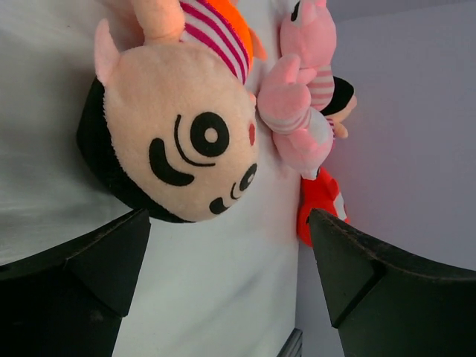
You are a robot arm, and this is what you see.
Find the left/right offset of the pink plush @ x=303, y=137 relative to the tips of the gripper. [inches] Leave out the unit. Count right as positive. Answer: 3.8
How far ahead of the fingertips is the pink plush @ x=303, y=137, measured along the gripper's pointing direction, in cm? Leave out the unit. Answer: 22.8
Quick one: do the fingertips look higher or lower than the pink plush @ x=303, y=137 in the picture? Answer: lower
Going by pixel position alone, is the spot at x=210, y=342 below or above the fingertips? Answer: below
